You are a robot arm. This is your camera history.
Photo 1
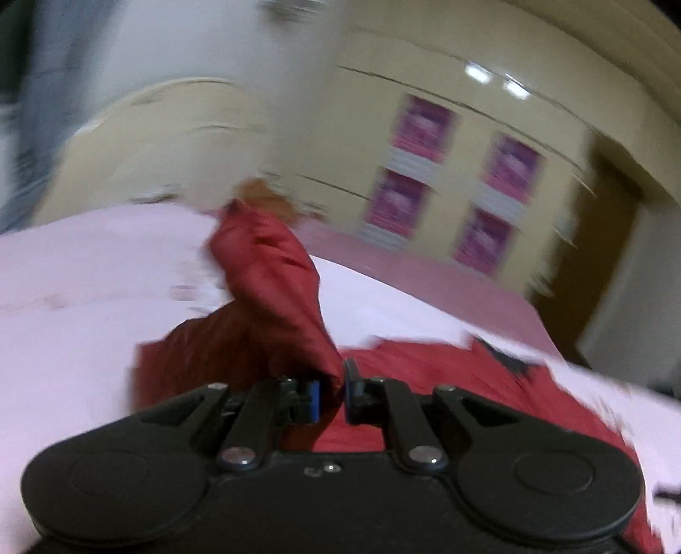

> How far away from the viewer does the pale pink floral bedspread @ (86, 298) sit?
About 28 cm.
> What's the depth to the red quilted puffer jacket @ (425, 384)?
34 cm.
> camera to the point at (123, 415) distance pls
Roughly 20 cm from the viewpoint.
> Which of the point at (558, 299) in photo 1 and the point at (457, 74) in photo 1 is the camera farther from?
The point at (558, 299) in photo 1 is further.
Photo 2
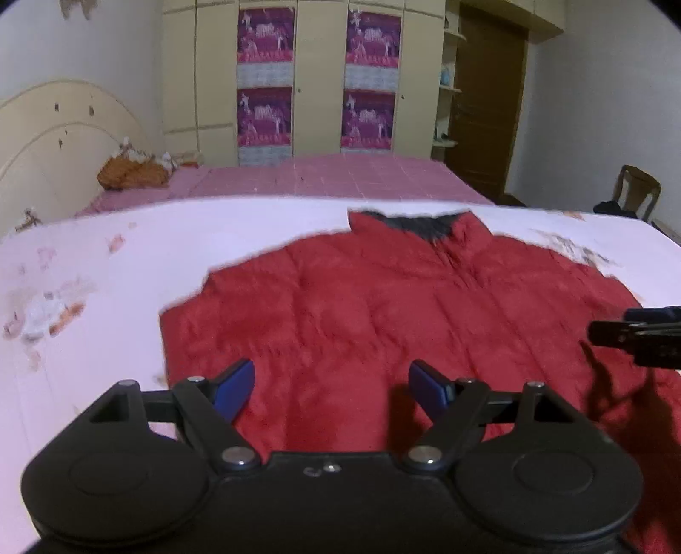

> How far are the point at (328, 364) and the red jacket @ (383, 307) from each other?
~6 cm
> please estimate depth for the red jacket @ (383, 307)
Roughly 21 cm.
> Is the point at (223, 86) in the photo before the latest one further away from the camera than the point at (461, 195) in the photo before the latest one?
no
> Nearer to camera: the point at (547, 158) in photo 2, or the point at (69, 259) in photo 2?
I'd say the point at (69, 259) in photo 2.
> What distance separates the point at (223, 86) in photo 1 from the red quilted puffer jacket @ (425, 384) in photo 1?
~129 cm
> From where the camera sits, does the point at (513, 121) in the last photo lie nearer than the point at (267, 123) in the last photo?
no
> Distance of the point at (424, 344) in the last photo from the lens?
About 18 cm from the camera.
